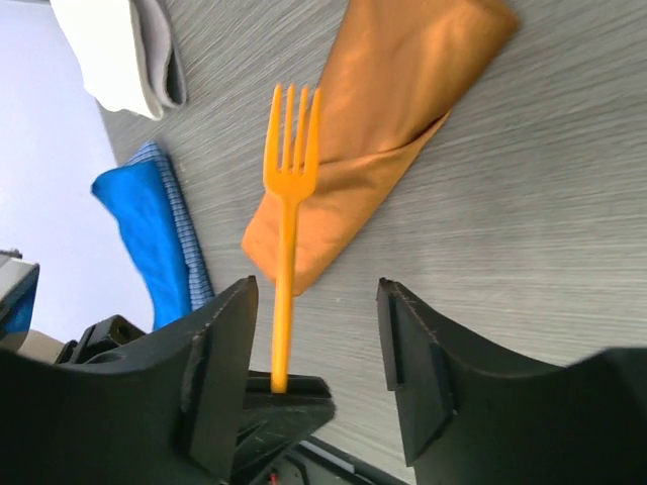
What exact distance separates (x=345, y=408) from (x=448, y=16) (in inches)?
13.33

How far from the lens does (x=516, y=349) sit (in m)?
0.24

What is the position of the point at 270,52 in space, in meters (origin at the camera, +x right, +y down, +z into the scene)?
(-0.044, -0.152, 0.316)

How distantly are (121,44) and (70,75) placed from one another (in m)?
0.34

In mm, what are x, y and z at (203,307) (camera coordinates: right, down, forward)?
(-34, 18, 110)

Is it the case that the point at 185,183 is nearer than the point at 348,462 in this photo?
No

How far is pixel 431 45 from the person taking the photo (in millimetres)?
190

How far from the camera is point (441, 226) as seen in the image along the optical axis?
9.86 inches

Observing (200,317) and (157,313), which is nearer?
(200,317)

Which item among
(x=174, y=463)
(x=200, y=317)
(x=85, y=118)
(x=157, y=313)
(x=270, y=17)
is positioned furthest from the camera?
(x=85, y=118)

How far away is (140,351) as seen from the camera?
3.09 inches

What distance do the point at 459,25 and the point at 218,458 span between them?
0.635 feet

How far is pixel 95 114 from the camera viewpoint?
27.43 inches

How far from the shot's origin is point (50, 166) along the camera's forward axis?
0.65 m

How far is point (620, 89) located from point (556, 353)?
0.14 meters

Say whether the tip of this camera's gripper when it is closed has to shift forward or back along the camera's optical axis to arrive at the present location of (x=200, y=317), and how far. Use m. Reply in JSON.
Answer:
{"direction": "back", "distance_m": 0.048}

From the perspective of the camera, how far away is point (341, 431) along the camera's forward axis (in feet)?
1.32

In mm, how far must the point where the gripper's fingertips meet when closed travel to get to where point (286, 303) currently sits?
35

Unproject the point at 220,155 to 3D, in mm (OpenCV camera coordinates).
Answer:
(-109, -91, 415)

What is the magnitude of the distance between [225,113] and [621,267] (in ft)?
1.11

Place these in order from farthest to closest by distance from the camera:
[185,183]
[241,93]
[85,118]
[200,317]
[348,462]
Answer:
[85,118], [185,183], [348,462], [241,93], [200,317]

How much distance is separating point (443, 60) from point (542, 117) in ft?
0.18

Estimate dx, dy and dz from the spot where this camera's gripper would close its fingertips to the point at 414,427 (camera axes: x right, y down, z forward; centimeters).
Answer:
(2.5, 2.9, -5.1)

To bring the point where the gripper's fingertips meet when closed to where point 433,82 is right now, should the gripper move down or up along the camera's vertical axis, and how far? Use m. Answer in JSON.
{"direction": "up", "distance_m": 0.099}

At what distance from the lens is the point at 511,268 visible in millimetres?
225

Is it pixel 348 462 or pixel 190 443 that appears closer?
pixel 190 443

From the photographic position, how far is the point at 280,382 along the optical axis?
19.8cm
